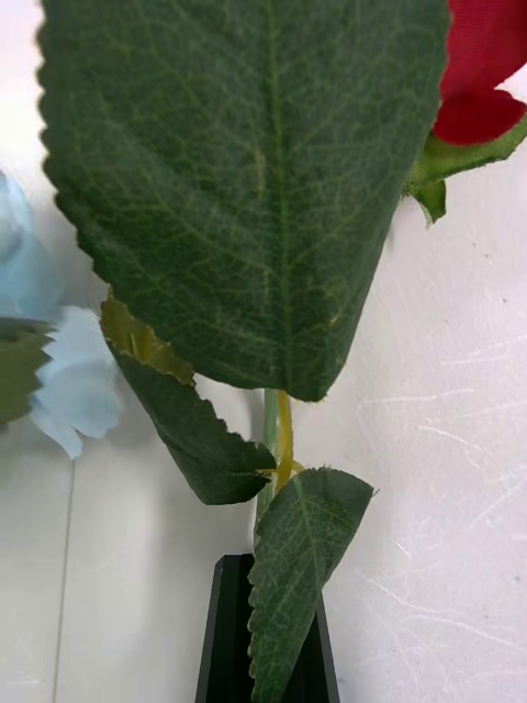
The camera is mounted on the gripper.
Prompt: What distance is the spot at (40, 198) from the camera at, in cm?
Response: About 11.6 cm from the camera.

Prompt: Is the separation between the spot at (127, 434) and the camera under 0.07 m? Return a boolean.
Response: False

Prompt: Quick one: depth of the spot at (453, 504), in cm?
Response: The depth is 10.7 cm.

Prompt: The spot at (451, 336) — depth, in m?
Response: The spot at (451, 336) sits about 0.111 m away.

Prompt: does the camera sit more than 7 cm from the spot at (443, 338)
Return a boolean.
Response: True

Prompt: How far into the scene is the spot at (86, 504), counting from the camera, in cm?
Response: Maybe 10.8 cm.

